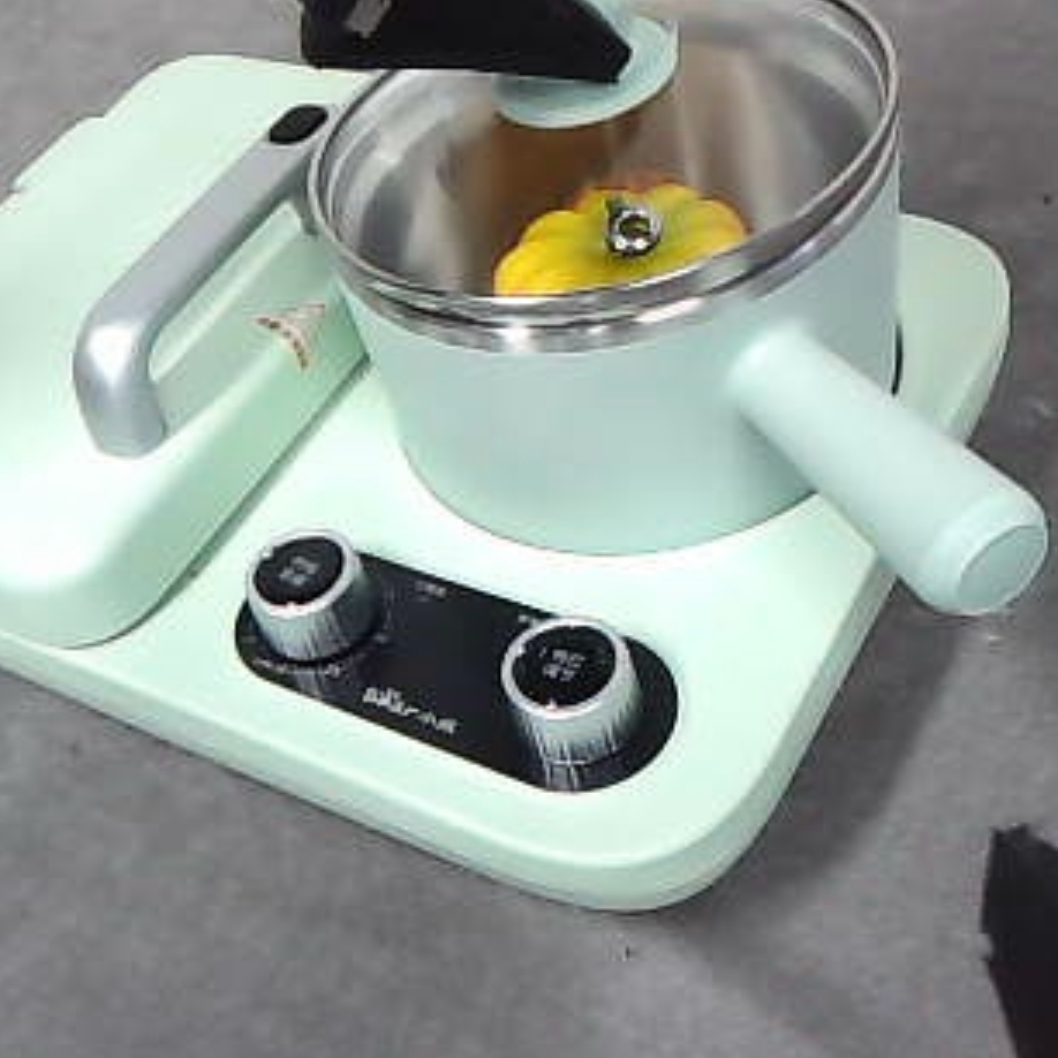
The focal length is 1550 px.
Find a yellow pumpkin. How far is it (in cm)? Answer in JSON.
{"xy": [568, 250], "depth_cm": 44.3}
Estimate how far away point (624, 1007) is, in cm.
40.3
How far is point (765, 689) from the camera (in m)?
0.395
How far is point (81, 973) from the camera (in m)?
0.450
